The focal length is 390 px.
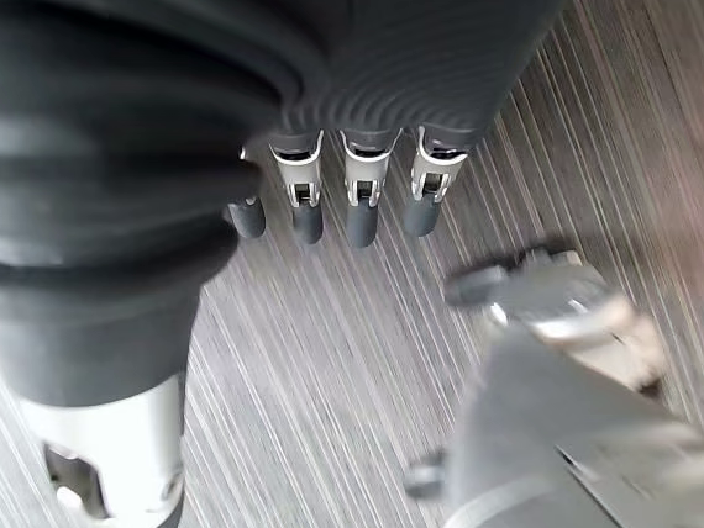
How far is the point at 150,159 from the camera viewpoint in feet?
0.154

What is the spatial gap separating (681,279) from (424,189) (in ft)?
1.868

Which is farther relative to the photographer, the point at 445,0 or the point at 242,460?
the point at 242,460

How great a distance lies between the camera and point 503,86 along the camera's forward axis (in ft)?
0.304

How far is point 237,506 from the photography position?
59.3cm

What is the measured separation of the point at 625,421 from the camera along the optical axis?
0.181 m

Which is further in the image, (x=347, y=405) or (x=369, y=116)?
(x=347, y=405)

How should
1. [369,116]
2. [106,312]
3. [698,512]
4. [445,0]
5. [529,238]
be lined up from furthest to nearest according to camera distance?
[529,238] > [698,512] > [369,116] > [445,0] > [106,312]

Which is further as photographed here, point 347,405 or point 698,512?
point 347,405

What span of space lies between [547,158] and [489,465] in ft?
1.507

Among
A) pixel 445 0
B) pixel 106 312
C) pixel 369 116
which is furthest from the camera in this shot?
pixel 369 116

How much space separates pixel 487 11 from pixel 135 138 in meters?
0.059

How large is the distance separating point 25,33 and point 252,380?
1.889 ft

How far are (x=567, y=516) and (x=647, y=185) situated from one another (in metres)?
0.532

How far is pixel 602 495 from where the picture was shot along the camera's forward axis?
14.9cm

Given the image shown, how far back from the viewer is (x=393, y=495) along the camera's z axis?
1.949ft

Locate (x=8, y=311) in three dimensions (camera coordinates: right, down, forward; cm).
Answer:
(-3.7, 0.5, 3.9)

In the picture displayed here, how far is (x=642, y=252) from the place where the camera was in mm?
550

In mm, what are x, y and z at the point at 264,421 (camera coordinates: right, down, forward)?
(-132, 239, 572)

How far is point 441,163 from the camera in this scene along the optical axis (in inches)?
5.68

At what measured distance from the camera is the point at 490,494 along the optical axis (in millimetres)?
166

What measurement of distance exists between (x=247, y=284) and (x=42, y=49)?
521 millimetres

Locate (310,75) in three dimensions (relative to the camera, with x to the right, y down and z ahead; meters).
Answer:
(-0.007, -0.032, 0.068)
